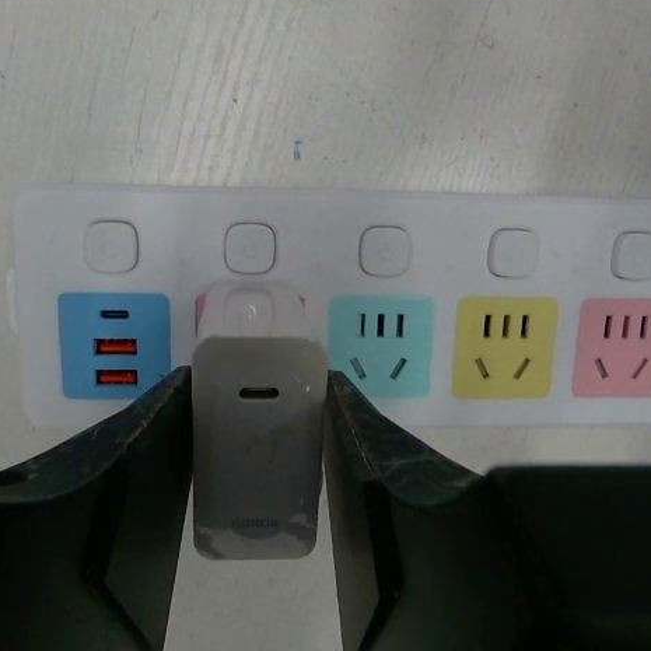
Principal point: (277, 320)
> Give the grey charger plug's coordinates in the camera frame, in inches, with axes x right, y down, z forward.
(-0.2, 0.3, 4.6)
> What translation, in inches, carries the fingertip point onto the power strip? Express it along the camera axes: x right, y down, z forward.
(2.7, -0.8, 1.1)
